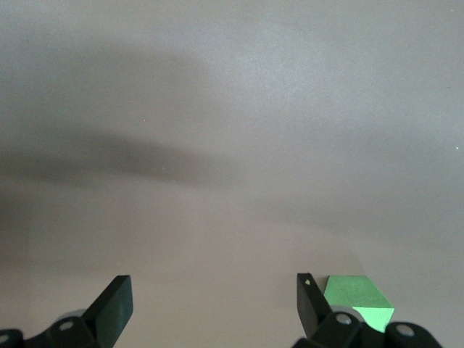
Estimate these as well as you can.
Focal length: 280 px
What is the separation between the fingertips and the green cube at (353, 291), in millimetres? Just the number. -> 283
